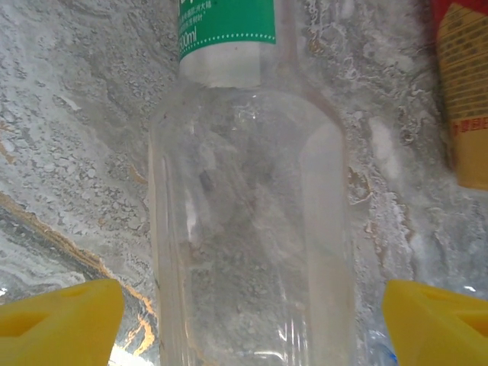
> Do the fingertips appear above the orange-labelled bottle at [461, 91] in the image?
no
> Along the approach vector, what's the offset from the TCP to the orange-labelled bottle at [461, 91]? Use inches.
2.7
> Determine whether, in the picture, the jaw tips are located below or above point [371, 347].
above
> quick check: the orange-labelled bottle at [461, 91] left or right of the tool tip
right
